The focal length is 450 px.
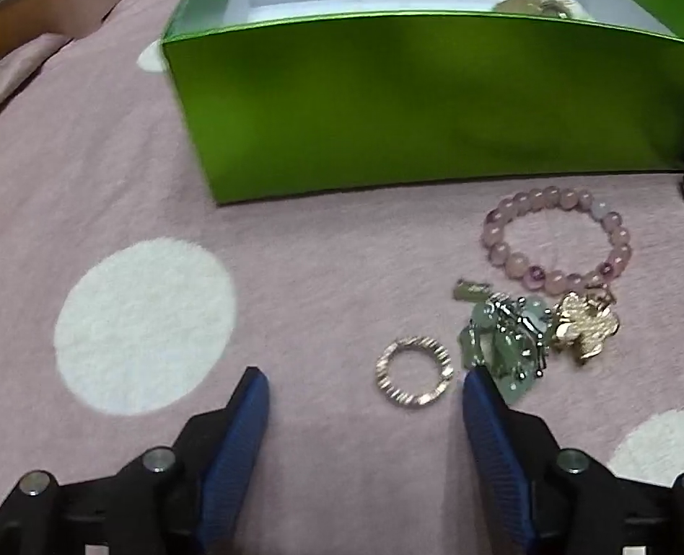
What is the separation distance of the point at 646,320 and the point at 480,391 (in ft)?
0.259

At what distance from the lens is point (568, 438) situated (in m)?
0.114

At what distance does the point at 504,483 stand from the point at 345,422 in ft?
0.177

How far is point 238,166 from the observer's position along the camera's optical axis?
6.05 inches

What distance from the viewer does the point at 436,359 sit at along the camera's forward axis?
0.132 metres

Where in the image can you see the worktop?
(4, 238)

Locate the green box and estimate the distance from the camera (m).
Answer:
(437, 115), 0.142 m

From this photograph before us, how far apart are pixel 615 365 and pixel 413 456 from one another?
7.4 centimetres

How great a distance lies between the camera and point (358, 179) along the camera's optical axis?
0.165m

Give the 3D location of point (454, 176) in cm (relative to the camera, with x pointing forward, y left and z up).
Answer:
(16.9, -4.4, 4.0)

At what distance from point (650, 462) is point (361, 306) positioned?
109mm

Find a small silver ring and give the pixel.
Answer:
(413, 373)

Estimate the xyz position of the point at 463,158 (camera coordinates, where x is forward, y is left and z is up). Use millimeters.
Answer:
(161, -46, 45)

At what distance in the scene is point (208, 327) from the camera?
141 mm

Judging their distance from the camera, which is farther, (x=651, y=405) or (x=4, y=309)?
(x=4, y=309)

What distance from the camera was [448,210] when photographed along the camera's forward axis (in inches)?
6.45

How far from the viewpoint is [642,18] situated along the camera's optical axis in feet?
0.700

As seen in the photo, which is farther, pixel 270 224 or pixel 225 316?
pixel 270 224

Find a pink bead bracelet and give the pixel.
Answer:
(555, 241)

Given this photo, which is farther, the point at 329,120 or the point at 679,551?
the point at 329,120

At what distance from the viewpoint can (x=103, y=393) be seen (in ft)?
0.421
